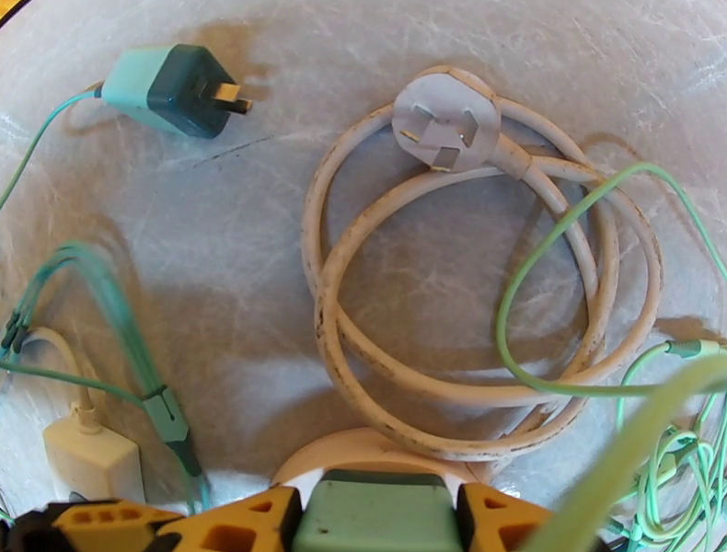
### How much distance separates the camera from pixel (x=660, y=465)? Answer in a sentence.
The depth of pixel (x=660, y=465) is 0.116m.

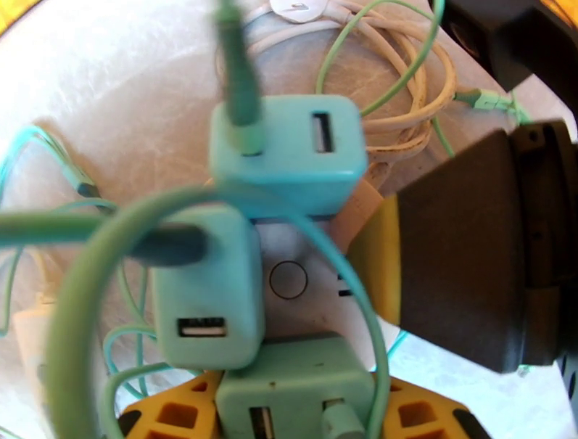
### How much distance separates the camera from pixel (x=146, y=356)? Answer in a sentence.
The depth of pixel (x=146, y=356) is 0.131m.

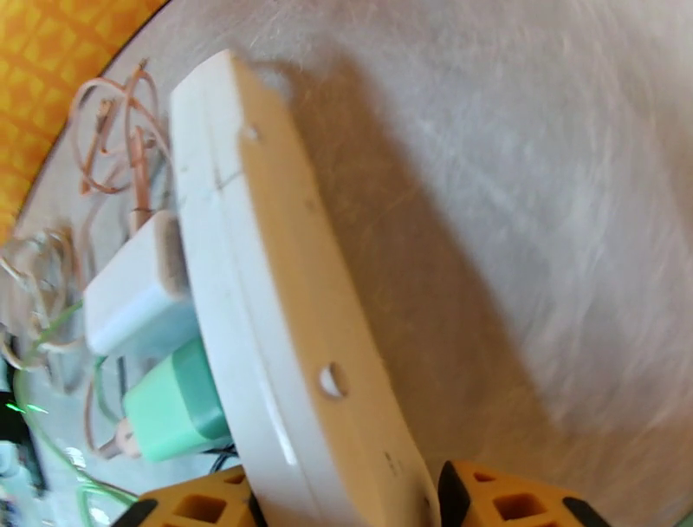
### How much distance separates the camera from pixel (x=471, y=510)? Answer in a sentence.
The depth of pixel (x=471, y=510) is 0.063m.

